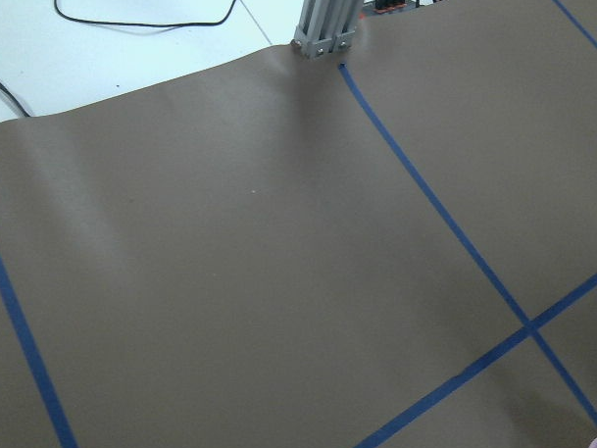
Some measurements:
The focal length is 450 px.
Is it the point at (x=270, y=105) or the point at (x=94, y=224) that's closer to the camera? The point at (x=94, y=224), by the look of it.
I want to know how far the point at (x=488, y=394) is from the camera. 411 millimetres, roughly.
Depth to the point at (x=431, y=124), please. Estimated at 532 millimetres.
If I drew a straight line from the point at (x=94, y=224) to the point at (x=572, y=215), how long would it be? It comes to 507 millimetres.
What's the distance from my viewpoint to the point at (x=10, y=87)? Maybe 566 millimetres.
Let me know the depth of the point at (x=572, y=215). The depth is 516 millimetres.
